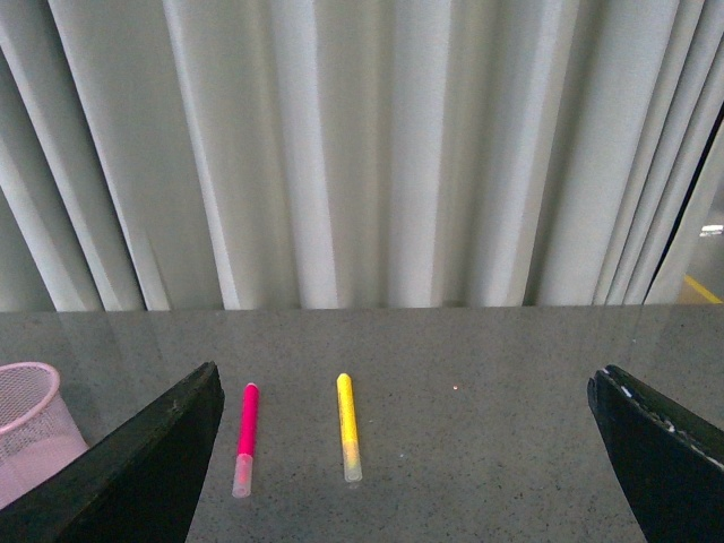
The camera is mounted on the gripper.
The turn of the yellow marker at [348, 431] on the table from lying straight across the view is 84°.
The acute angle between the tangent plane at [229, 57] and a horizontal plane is 87°.
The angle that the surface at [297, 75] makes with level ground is 87°.
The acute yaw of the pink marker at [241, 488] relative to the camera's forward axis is 6°.
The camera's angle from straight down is 63°.
